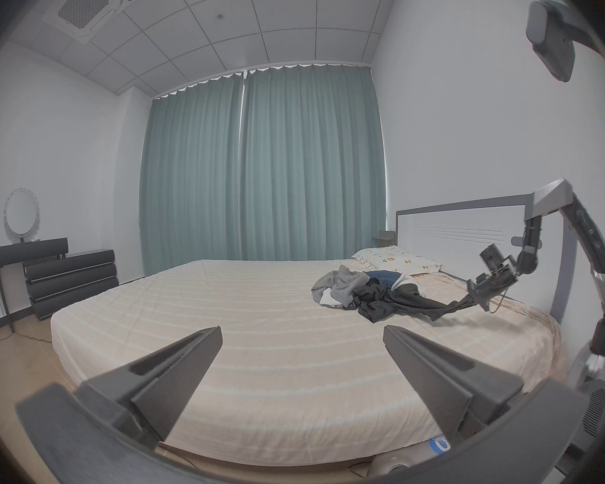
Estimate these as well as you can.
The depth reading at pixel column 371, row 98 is 178 centimetres.
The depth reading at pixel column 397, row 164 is 157 centimetres.
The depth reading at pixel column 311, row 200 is 193 centimetres.
